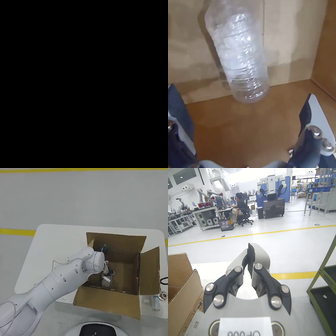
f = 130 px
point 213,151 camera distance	0.16 meters
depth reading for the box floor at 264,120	0.20 meters
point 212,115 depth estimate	0.21 meters
